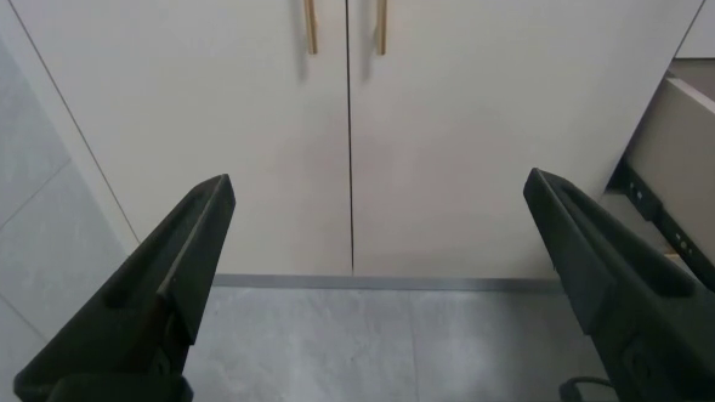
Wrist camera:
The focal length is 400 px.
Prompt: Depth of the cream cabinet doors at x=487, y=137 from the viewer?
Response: 0.598 metres

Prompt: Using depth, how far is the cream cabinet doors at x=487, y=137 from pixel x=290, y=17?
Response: 0.327 metres

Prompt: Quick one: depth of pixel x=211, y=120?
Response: 0.575 metres

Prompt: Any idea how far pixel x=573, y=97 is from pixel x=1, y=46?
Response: 0.760 metres

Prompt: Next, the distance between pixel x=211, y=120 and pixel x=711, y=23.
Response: 0.664 metres

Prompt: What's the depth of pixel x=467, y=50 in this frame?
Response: 0.509 metres

